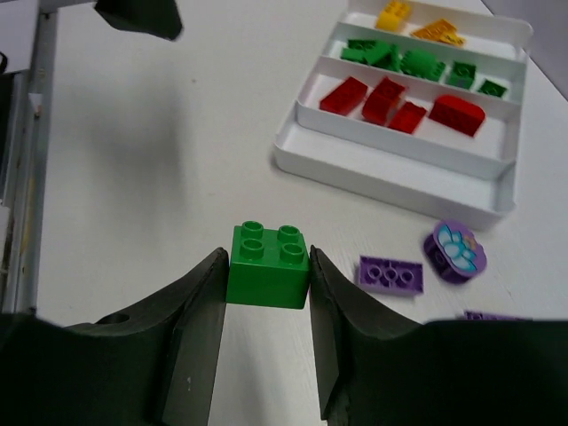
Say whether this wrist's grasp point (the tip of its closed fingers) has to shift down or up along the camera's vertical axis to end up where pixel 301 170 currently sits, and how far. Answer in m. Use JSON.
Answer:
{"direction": "up", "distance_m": 0.073}

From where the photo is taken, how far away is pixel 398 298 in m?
0.357

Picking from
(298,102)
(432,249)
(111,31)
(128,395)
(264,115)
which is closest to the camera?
(128,395)

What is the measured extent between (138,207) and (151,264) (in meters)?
0.078

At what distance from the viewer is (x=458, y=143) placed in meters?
0.438

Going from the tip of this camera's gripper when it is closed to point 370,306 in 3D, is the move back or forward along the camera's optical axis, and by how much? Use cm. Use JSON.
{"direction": "back", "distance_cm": 6.3}

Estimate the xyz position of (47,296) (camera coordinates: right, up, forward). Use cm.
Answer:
(-25.5, -8.5, 37.0)

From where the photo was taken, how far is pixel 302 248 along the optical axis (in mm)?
139

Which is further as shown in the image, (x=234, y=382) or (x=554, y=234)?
(x=554, y=234)

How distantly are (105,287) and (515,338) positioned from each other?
0.407m

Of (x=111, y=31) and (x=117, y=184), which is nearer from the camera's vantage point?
(x=117, y=184)

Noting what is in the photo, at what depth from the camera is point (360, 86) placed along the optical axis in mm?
457

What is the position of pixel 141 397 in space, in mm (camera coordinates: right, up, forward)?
(-25, -32, 61)

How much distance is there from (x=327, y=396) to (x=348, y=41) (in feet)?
1.682

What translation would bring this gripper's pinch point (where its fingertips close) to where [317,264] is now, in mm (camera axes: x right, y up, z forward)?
(18, 0, -26)

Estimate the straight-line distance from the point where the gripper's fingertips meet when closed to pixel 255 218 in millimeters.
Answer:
257

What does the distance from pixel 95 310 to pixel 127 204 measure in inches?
4.99

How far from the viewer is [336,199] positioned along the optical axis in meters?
0.412

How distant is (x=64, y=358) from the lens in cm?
4.1

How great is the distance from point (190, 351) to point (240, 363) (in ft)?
0.897

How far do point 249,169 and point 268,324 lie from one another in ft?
0.621

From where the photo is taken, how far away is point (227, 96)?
19.46 inches

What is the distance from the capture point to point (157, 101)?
49.4 cm

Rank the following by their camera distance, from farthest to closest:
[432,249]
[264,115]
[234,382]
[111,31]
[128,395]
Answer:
[111,31] → [264,115] → [432,249] → [234,382] → [128,395]

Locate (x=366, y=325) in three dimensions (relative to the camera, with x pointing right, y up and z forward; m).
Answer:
(0.017, -0.022, 0.073)

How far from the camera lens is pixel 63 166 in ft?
1.468

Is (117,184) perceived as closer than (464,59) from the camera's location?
Yes
